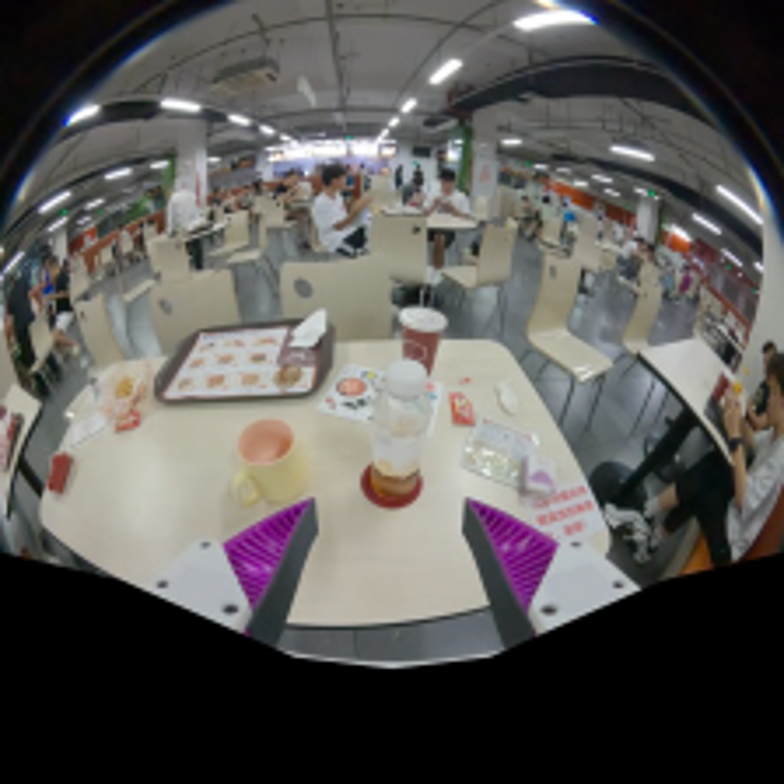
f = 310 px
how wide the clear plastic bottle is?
53 mm, roughly.
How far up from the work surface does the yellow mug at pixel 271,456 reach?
It stands 90 mm high.
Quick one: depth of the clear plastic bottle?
Close to 309 mm.
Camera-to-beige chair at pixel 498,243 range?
It's roughly 1798 mm from the lens.
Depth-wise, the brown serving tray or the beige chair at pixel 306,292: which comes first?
It's the brown serving tray.
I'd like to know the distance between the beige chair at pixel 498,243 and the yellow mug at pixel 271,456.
Estimated: 1964 mm.
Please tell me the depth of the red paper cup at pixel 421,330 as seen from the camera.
Its depth is about 556 mm.
